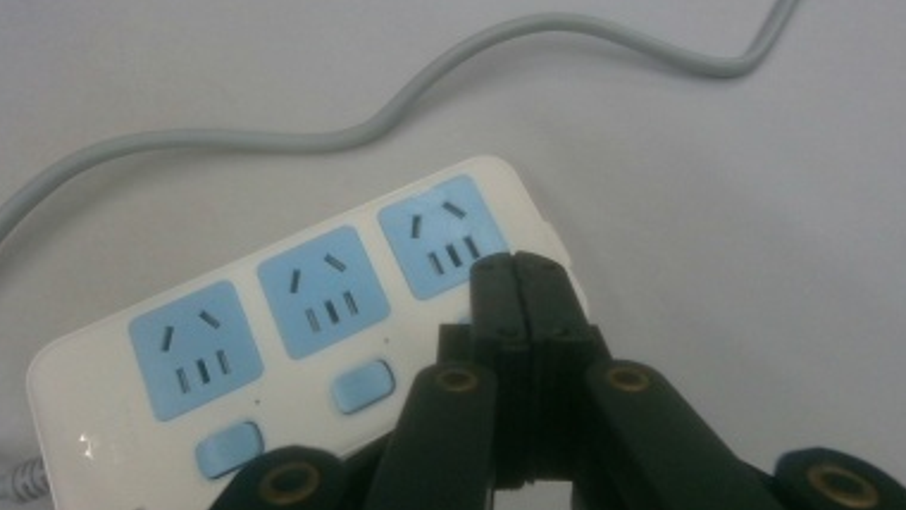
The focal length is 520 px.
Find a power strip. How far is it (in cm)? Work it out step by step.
Position in the image: (306, 332)
Opposite edges: (49, 472), (559, 239)
Size in the image = sqrt((559 - 49)^2 + (472 - 239)^2) = 561 px
Actual size ≈ 16.8 cm
Distance from the camera = focal length * actual size / size in the image = 520 * 16.8 / 561 = 15.6 cm
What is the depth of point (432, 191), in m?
0.175
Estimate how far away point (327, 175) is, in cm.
20.8
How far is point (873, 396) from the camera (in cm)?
18.6
